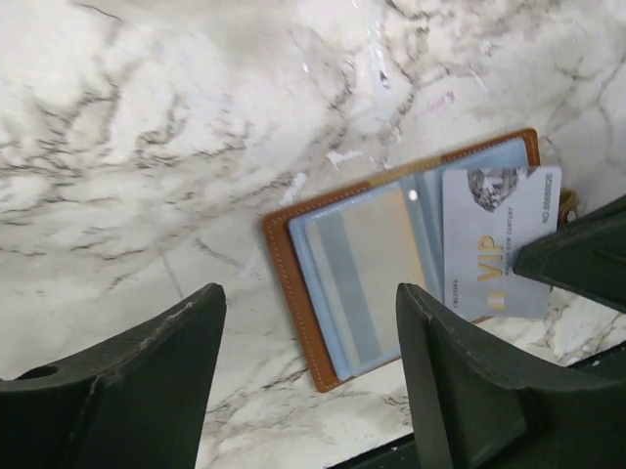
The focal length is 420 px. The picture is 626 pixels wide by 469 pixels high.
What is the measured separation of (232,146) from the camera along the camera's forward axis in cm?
19.6

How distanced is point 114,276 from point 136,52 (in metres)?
0.10

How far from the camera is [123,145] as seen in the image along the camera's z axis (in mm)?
184

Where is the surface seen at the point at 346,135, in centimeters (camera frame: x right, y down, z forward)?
(1.7, -4.9, 20.9)

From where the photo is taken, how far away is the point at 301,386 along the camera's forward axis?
23.1 cm

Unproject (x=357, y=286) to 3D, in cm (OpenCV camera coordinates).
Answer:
(2.4, 2.8, 22.7)

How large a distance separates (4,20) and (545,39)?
10.00 inches

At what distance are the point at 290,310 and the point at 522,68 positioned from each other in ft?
0.60

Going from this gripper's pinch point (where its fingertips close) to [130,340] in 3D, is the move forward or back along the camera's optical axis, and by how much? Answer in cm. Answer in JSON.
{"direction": "back", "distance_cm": 5.6}

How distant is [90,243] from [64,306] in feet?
0.10

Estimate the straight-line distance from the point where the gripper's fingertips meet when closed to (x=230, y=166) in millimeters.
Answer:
80

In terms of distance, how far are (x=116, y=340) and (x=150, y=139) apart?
0.381ft

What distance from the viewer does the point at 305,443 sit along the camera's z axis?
239mm

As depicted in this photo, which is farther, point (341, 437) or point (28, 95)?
point (341, 437)

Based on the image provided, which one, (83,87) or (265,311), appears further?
(265,311)

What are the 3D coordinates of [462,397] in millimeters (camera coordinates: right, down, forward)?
(28, 31, 79)

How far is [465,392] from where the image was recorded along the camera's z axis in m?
0.08

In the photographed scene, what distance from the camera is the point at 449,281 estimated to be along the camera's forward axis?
232 millimetres

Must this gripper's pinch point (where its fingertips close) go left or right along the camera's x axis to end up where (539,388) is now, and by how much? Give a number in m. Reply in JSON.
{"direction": "right", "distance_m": 0.029}

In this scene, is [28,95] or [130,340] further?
[28,95]

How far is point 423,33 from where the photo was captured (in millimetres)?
209

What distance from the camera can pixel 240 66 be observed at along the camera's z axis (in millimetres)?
190

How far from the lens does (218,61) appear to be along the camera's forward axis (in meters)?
0.19

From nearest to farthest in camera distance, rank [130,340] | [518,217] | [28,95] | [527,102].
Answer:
[130,340] < [28,95] < [518,217] < [527,102]

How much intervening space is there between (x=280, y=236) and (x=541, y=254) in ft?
0.42

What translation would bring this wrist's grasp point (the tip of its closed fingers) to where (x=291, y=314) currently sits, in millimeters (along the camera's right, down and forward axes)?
(-10, 20, 69)

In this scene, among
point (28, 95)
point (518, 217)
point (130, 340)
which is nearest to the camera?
point (130, 340)
